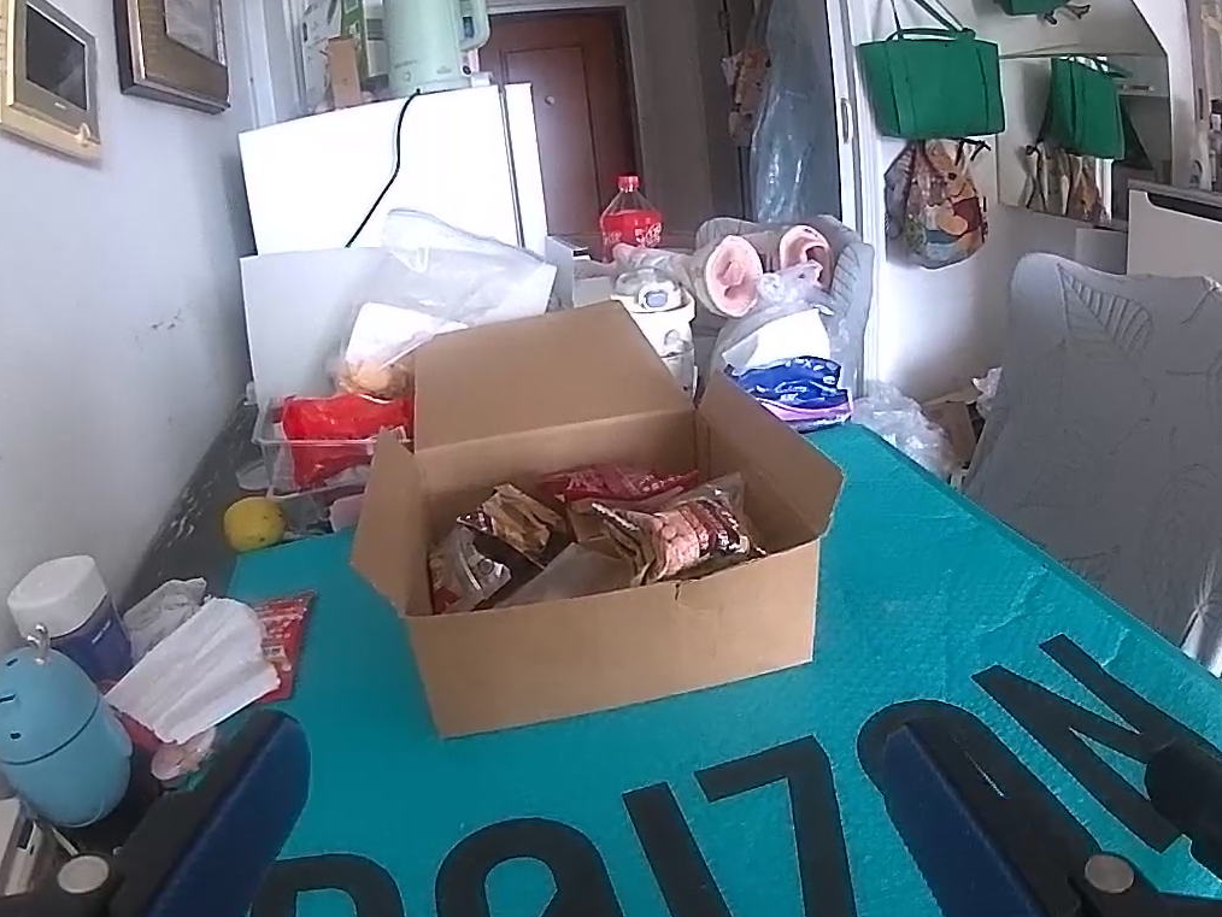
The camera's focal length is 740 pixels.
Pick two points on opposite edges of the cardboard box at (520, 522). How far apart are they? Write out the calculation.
True size ~ 27.9 cm
Opposite edges: (353, 557), (826, 460)
Size in the image = sqrt((826 - 353)**2 + (557 - 460)**2) = 483 px
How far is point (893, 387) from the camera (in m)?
2.143
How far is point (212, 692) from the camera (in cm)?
42.3
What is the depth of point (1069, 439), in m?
0.661
